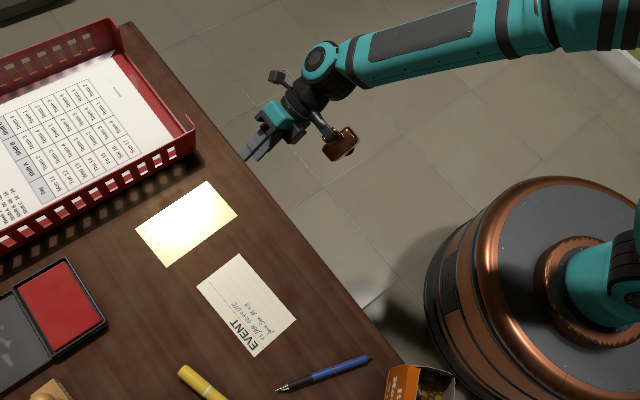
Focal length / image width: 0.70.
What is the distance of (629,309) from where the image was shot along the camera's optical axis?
36.46 inches

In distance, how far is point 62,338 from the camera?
569 mm

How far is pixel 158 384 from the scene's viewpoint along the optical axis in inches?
22.73

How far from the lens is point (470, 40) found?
1.960 feet

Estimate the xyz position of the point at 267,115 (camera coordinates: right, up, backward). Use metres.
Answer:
(-0.094, 0.151, -0.808)

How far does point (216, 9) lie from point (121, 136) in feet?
4.359

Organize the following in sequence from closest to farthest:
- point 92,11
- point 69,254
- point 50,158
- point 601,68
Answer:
point 69,254
point 50,158
point 92,11
point 601,68

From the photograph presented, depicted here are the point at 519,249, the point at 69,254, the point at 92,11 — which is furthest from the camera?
the point at 92,11

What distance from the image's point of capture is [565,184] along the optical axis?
47.54 inches

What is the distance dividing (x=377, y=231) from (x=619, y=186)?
3.412 feet

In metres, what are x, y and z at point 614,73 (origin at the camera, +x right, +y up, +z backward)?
(1.349, 0.579, -2.072)

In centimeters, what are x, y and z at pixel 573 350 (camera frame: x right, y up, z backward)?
(56.8, -33.7, -101.4)

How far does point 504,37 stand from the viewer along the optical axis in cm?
56.7

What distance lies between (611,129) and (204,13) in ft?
5.797

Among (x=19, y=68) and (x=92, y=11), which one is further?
(x=92, y=11)

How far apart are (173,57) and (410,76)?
1.278 metres

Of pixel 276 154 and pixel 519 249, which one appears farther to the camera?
pixel 276 154

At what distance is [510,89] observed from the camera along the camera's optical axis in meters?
1.925

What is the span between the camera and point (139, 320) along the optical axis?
23.83 inches

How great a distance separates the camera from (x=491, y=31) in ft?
1.891

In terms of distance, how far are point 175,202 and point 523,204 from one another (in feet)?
2.882

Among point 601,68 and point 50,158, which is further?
point 601,68

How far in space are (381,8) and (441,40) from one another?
1.520 meters
